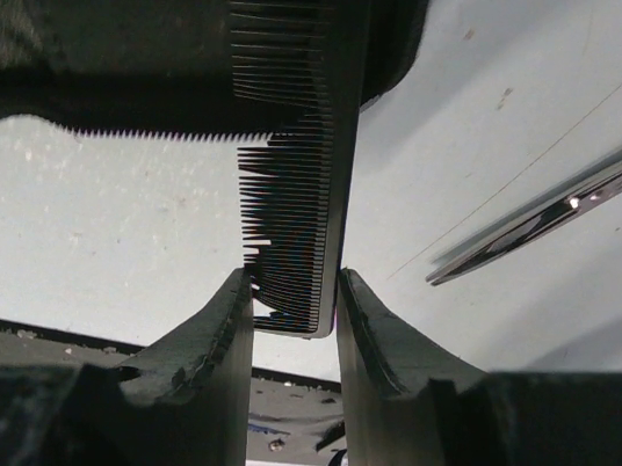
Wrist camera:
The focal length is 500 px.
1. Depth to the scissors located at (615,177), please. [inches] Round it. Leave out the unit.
7
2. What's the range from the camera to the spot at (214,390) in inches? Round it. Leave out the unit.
3
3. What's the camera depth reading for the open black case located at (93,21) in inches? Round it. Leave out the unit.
4
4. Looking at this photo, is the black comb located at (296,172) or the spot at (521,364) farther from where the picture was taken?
spot at (521,364)
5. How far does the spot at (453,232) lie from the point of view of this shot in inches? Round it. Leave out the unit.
8
